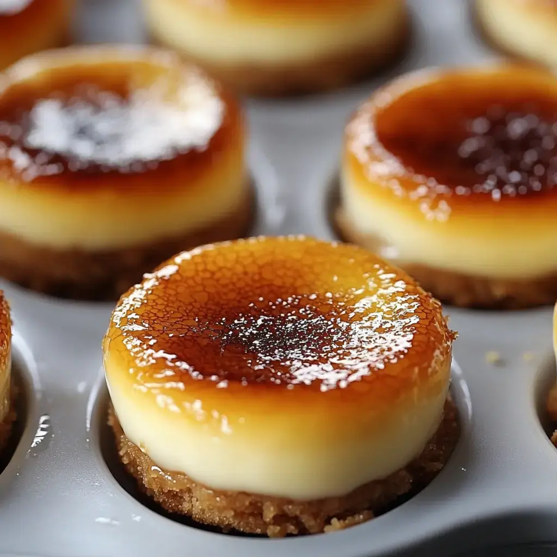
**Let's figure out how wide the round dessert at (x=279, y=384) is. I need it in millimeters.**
Close to 67 mm.

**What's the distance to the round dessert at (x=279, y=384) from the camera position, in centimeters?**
26.3 cm from the camera.

